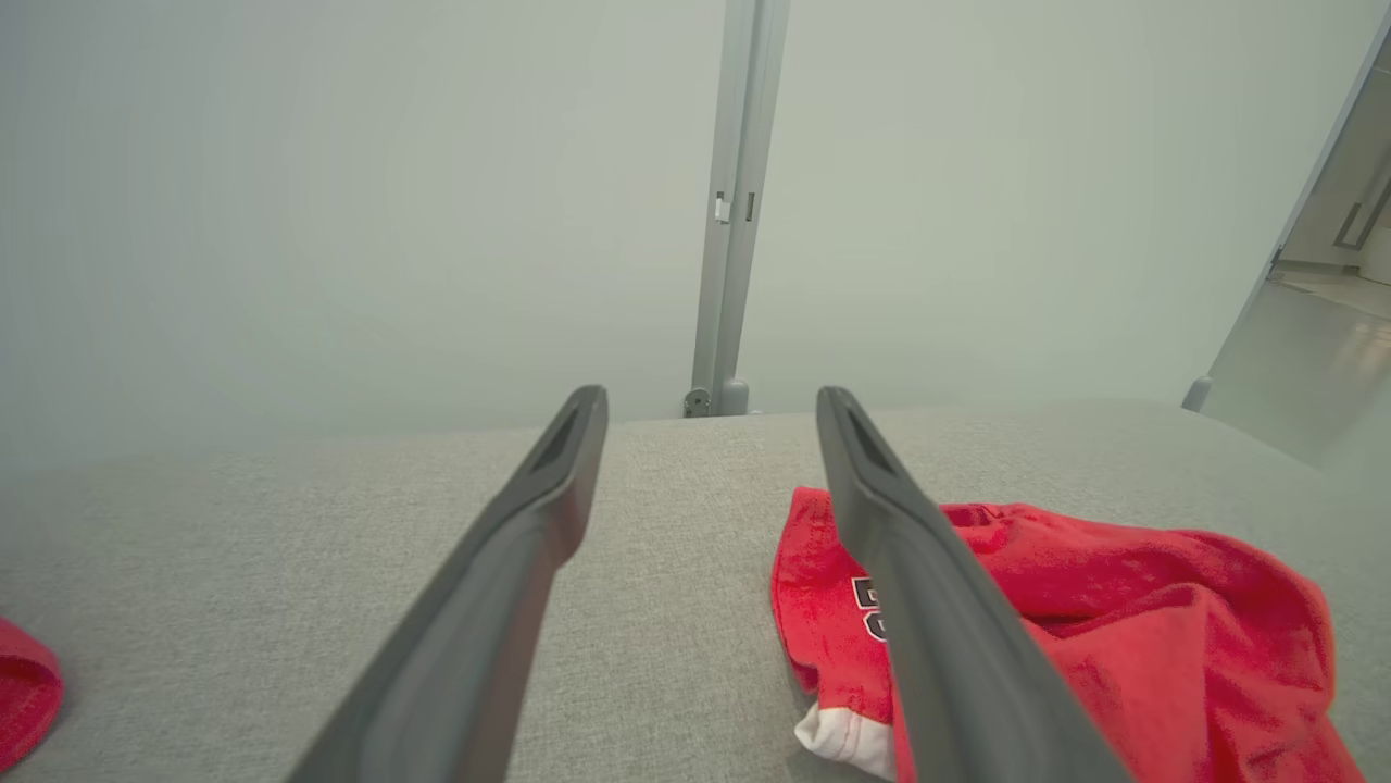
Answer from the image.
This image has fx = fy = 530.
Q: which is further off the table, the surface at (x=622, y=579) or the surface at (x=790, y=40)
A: The surface at (x=790, y=40).
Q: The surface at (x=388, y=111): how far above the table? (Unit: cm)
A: Approximately 21.1 cm.
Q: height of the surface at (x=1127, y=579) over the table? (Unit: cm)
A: Approximately 7.7 cm.
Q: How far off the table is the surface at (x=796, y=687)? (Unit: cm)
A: Approximately 0.0 cm.
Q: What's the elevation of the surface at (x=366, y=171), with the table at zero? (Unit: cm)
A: Approximately 15.3 cm.
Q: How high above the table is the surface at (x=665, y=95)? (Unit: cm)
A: Approximately 24.8 cm.
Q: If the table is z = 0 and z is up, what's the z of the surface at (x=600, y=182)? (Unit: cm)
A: Approximately 15.5 cm.
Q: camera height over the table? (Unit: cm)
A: Approximately 20.6 cm.
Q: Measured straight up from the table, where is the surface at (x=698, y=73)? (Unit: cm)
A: Approximately 27.2 cm.
